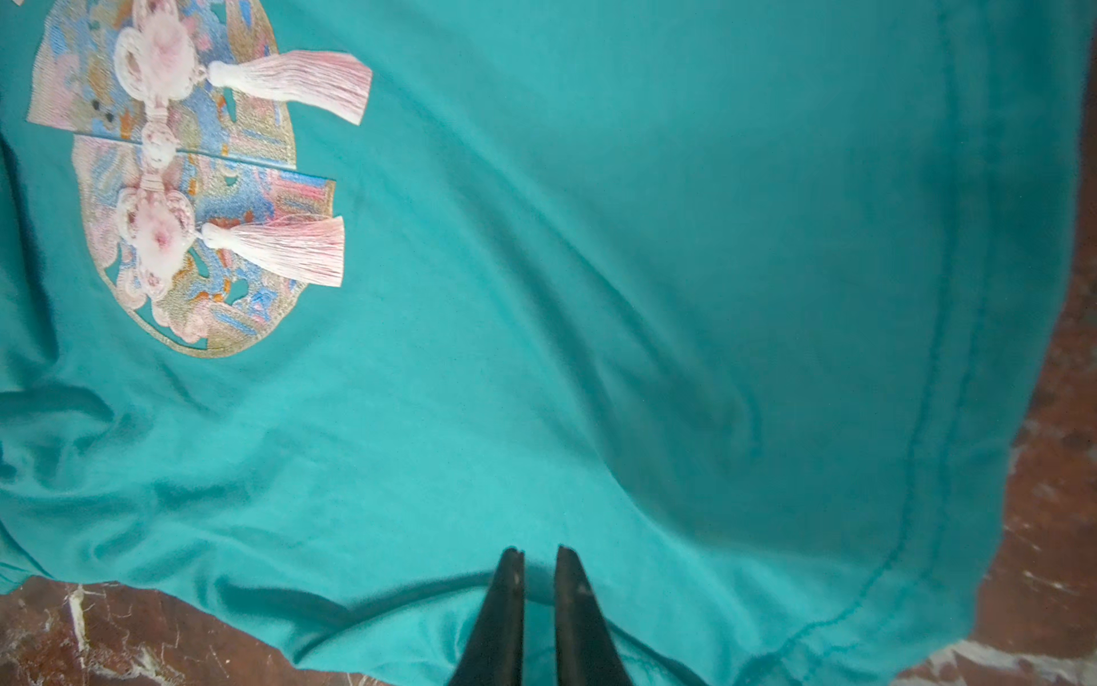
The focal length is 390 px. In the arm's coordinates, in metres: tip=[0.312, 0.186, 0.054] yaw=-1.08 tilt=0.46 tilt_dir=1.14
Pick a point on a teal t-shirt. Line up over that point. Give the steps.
Teal t-shirt: at (676, 341)
Where the gripper would land: (566, 486)
Error right in the picture ≈ 0.034 m
Error up in the picture ≈ 0.047 m
Picture right, in the arm's axes = (cos(yaw), sin(yaw)) = (cos(-1.08), sin(-1.08)) = (0.471, -0.882)
Picture up, in the arm's axes = (-sin(yaw), cos(yaw)) = (0.882, 0.471)
Move = error right × picture right + error up × picture up = 0.034 × (0.471, -0.882) + 0.047 × (0.882, 0.471) = (0.057, -0.008) m
New position = tip + move = (0.312, 0.186) + (0.057, -0.008) = (0.369, 0.178) m
Length of the move = √(0.057² + (-0.008)²) = 0.058 m
Lined up to begin with (within 0.02 m)? 0.058 ≥ 0.02, so no
